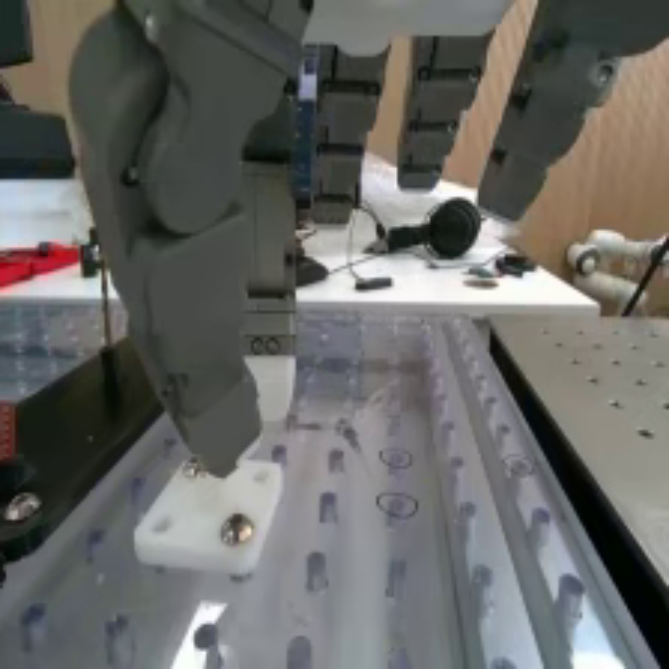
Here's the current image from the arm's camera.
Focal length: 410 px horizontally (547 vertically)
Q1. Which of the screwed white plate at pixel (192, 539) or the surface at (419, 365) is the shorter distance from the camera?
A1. the screwed white plate at pixel (192, 539)

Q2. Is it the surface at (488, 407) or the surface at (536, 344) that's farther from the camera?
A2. the surface at (536, 344)

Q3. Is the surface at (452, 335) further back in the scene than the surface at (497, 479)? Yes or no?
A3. yes

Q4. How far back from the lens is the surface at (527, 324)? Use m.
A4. around 0.316 m

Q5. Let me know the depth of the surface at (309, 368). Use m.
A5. around 0.250 m

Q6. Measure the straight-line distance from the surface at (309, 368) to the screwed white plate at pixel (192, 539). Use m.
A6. around 0.132 m

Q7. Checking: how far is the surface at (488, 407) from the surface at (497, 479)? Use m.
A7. around 0.051 m

